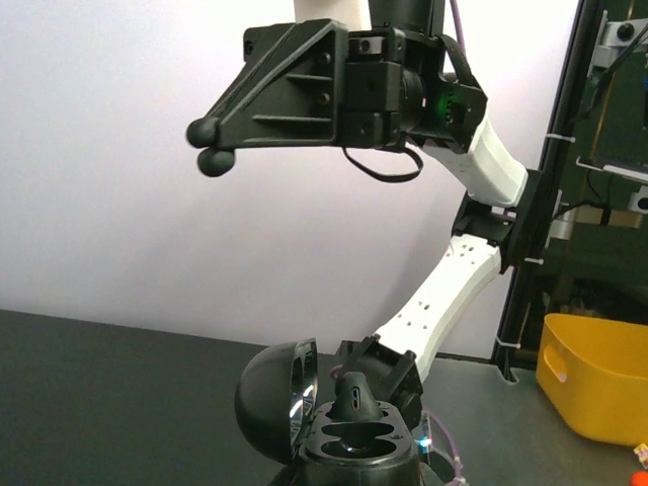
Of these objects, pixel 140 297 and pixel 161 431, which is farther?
pixel 140 297

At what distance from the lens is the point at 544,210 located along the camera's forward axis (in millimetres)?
700

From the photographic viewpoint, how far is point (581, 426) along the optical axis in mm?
579

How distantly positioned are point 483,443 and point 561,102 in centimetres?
51.3

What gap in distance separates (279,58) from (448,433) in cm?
51.2

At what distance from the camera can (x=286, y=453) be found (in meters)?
0.10

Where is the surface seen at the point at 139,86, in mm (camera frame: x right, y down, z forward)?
(-282, -240, 697)

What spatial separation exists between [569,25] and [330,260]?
0.52 metres

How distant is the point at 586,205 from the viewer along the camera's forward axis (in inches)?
27.78

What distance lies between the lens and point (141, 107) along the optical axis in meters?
0.70

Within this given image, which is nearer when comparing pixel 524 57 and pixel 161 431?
pixel 161 431

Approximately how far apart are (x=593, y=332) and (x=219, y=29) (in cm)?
77.7

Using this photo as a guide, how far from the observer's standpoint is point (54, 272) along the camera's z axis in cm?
77.5

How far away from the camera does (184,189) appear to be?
2.389ft

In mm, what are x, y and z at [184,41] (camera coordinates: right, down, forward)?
(-207, -303, 677)

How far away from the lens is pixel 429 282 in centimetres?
50.3

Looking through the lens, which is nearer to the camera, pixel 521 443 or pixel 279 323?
pixel 521 443

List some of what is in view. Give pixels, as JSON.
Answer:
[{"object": "black charging case", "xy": [357, 444]}]
